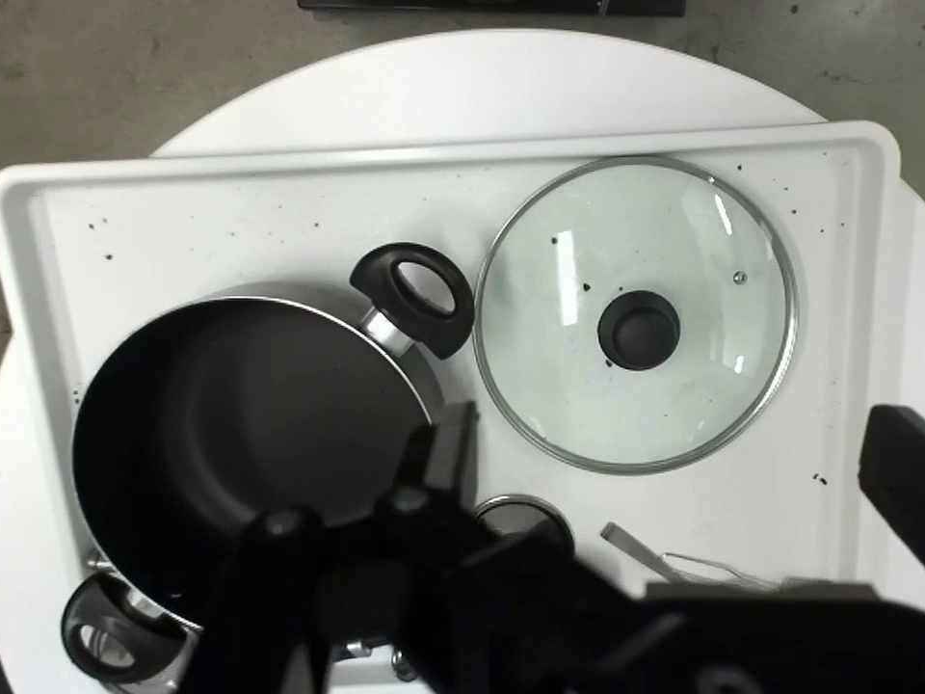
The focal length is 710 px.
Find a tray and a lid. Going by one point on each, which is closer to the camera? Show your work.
Tray: at (436, 151), depth ≈ 51.0 cm
Lid: at (629, 395), depth ≈ 56.7 cm
Depths: 51.0 < 56.7
Closer to the camera: tray
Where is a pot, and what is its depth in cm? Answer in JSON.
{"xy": [273, 415], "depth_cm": 57.8}
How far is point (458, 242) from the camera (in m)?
0.546
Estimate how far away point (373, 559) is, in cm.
11.0
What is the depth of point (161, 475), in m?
0.562
